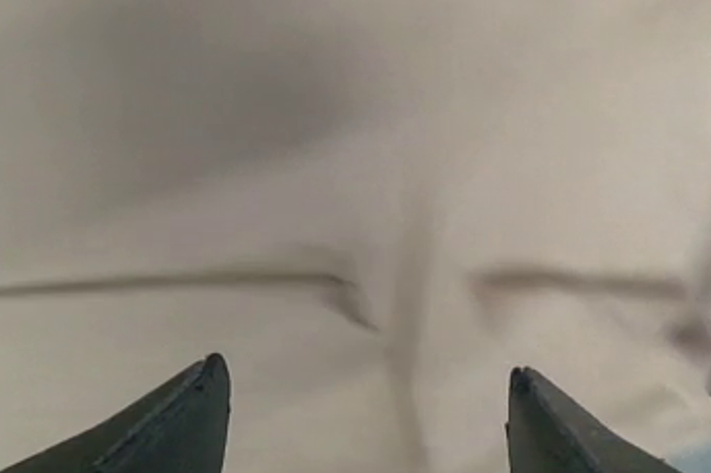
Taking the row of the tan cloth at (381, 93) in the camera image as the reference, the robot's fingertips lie below it.
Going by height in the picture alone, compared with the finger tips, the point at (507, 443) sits lower.
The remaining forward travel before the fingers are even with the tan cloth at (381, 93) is 103 mm.
